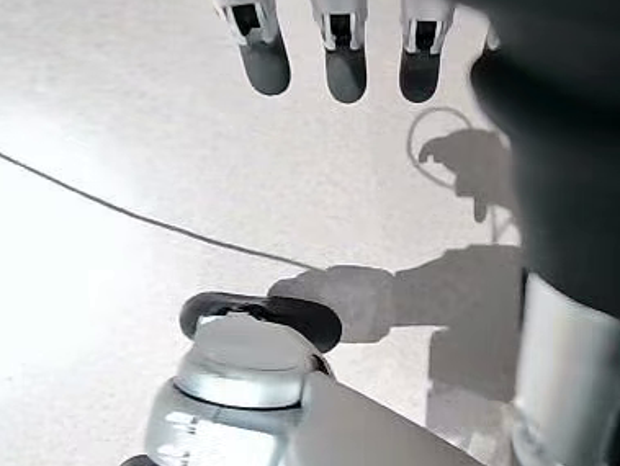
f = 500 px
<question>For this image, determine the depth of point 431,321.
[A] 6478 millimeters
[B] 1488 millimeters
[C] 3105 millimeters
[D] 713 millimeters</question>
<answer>D</answer>
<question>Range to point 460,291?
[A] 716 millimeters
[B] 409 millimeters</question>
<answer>A</answer>
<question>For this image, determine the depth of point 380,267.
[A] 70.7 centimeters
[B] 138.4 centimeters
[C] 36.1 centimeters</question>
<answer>A</answer>
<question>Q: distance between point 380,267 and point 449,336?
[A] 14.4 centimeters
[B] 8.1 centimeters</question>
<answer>A</answer>
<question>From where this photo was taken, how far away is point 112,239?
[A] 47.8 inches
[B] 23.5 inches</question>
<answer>B</answer>
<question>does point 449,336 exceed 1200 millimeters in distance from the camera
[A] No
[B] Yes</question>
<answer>A</answer>
